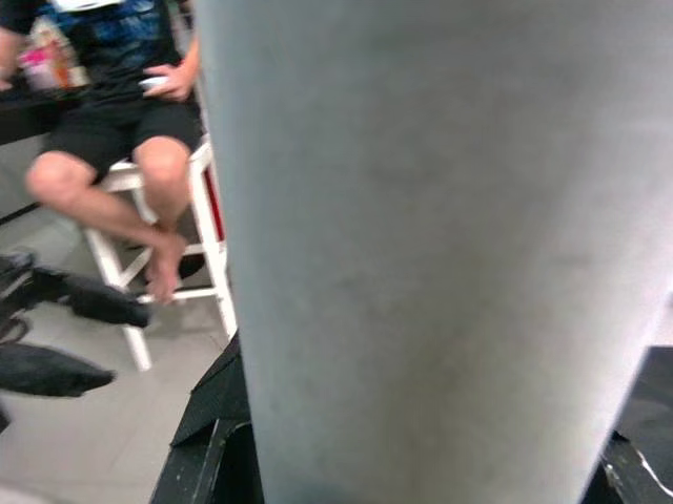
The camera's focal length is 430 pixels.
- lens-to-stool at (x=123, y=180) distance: 989 mm
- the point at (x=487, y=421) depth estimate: 58 mm
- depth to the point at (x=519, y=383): 56 mm
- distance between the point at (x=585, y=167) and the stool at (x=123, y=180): 1090 mm
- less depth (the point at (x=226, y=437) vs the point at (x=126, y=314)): The point at (x=226, y=437)
